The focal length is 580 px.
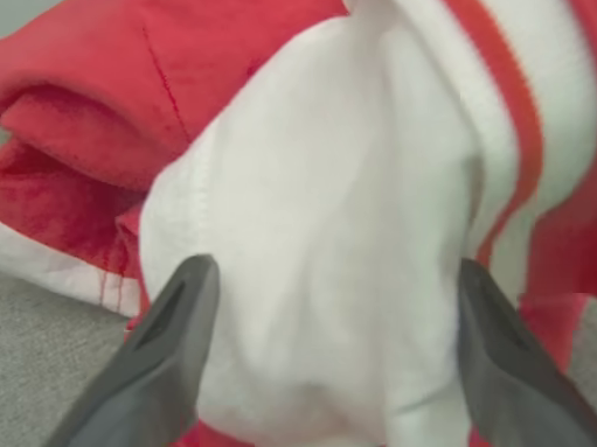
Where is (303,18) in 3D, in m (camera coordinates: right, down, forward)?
(0.001, -0.053, 0.147)

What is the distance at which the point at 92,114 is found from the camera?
0.15m

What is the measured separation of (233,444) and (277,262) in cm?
4.7

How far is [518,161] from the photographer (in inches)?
3.40

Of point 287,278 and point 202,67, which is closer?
point 287,278

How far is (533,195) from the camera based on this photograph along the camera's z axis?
0.305 feet

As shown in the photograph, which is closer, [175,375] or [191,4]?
[175,375]

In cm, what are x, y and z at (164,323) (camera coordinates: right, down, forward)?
(-2.2, 1.6, 9.3)

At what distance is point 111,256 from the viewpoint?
173mm

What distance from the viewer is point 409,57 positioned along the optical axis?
0.09 meters

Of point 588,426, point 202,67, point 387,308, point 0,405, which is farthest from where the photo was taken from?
point 0,405

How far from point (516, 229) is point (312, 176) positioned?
0.04 m

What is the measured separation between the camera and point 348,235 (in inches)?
4.06

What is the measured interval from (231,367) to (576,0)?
0.09 metres

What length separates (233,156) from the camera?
4.71 inches

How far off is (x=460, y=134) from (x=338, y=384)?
0.05m

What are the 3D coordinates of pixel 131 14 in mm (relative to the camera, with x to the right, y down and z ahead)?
(-43, -54, 149)

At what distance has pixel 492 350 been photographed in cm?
8.4

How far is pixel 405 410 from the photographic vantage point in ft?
0.32

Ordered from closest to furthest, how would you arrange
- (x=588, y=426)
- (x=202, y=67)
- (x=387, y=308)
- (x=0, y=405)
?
(x=588, y=426) → (x=387, y=308) → (x=202, y=67) → (x=0, y=405)

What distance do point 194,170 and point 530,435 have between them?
8.1cm

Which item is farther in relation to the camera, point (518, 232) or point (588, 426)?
point (518, 232)
